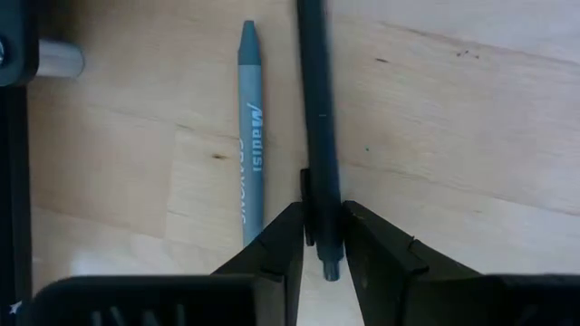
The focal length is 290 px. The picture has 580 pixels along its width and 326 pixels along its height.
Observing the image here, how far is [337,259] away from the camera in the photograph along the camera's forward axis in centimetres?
10.1

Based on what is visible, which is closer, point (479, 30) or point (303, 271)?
point (479, 30)

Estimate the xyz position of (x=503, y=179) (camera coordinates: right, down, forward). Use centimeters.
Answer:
(7.2, 0.5, 10.0)

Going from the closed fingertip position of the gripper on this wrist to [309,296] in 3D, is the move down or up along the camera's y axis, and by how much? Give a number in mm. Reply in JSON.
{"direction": "down", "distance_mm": 34}

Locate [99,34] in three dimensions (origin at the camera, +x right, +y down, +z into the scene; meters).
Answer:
(-0.066, -0.045, 0.099)

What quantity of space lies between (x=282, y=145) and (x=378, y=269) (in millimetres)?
55

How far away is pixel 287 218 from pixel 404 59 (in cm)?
6.2

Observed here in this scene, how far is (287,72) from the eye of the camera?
9.7cm

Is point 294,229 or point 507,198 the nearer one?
point 294,229

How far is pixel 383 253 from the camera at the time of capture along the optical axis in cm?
6.8

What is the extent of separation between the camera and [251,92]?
9.7 cm

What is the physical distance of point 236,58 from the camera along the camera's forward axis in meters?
0.097

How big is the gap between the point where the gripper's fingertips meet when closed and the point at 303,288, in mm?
32

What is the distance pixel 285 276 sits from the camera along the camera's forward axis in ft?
0.192

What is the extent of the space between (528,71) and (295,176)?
0.081 metres

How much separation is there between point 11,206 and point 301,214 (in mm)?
114

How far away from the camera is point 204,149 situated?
0.107 m

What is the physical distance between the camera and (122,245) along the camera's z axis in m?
0.121

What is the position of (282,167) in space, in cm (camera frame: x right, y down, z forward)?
(-0.4, 0.0, 10.6)

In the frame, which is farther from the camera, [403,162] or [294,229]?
[403,162]

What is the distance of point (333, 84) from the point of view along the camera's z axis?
9.6 centimetres

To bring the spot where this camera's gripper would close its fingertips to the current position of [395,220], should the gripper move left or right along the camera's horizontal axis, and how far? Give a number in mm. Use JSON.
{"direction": "right", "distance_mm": 28}

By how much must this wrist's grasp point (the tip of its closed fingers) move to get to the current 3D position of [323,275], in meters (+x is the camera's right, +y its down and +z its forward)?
(0.002, 0.025, 0.007)

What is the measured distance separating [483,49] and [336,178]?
60 millimetres

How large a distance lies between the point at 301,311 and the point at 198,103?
92 millimetres
